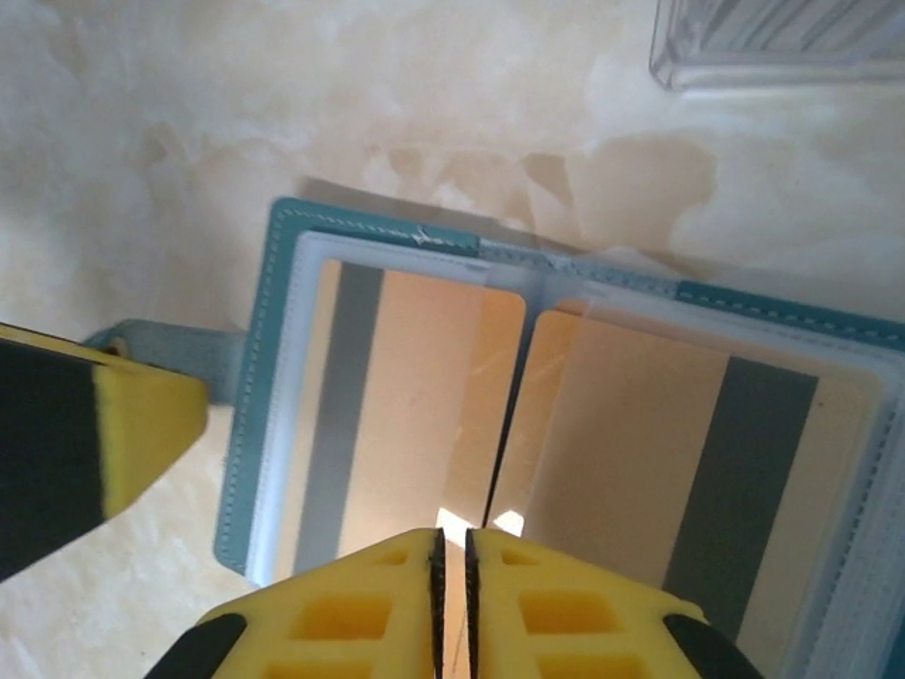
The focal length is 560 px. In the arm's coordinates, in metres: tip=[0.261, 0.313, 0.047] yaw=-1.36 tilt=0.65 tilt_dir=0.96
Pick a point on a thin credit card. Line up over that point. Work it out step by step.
Thin credit card: pixel (693, 467)
Spot straight below the gripper: (503, 521)
Error right in the picture ≈ 0.035 m
Error up in the picture ≈ 0.014 m
Picture right, in the arm's axes = (cos(yaw), sin(yaw)) = (cos(-1.36), sin(-1.36)) = (0.209, -0.978)
Picture up, in the arm's axes = (-sin(yaw), cos(yaw)) = (0.978, 0.209)
Move = error right × picture right + error up × picture up = 0.035 × (0.209, -0.978) + 0.014 × (0.978, 0.209) = (0.021, -0.031) m
Goal = tip + move = (0.261, 0.313) + (0.021, -0.031) = (0.282, 0.282) m
Length of the move = √(0.021² + (-0.031)²) = 0.037 m
Lined up before moving (within 0.02 m)? 0.037 ≥ 0.02, so no
